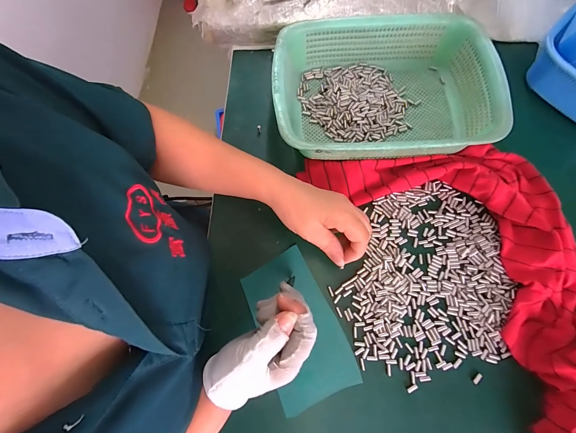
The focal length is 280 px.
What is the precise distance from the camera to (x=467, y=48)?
1.318 feet

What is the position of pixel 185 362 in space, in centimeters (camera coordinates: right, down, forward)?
(-8.4, 12.1, 24.1)

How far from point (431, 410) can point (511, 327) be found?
0.139 meters

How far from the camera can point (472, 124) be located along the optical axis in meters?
0.391

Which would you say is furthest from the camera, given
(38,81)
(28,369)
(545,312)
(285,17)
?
(285,17)

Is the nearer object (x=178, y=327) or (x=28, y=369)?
(x=28, y=369)

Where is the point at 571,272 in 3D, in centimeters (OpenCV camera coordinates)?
(35.0, 6.8, 34.2)

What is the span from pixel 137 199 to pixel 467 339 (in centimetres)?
40.2

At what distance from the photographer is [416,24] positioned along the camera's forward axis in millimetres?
406

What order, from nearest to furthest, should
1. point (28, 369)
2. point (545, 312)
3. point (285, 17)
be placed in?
point (28, 369), point (545, 312), point (285, 17)

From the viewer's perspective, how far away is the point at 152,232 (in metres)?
0.228

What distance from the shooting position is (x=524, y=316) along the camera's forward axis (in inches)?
13.34

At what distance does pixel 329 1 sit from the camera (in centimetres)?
46.5

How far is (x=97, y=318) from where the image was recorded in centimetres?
17.5

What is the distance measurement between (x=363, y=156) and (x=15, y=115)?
35.0cm

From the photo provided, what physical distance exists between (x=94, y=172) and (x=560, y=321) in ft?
1.611

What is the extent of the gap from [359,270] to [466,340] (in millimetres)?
153

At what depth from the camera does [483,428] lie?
0.329 m

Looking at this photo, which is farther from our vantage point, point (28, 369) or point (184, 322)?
point (184, 322)

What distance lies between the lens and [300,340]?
0.864ft

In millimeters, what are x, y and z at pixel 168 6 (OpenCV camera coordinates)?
(-587, -1035, 1400)

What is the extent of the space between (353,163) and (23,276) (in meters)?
0.356
